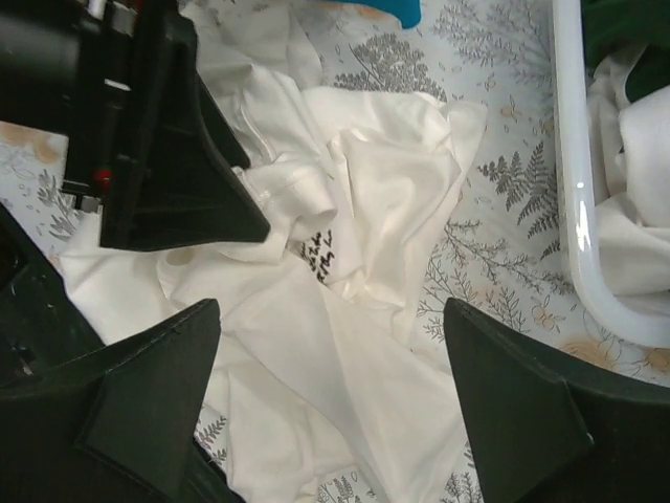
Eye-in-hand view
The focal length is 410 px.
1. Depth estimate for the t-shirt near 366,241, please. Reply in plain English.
Roughly 11.8in.
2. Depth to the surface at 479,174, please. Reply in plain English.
12.5in or so.
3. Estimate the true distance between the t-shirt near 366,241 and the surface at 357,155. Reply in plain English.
It's about 2.5in.
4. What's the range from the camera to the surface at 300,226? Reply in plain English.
About 9.7in from the camera.
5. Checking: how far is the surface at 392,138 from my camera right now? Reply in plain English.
Approximately 11.8in.
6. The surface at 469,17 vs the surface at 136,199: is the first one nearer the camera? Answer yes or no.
no
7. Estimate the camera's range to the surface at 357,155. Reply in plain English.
It's roughly 11.7in from the lens.
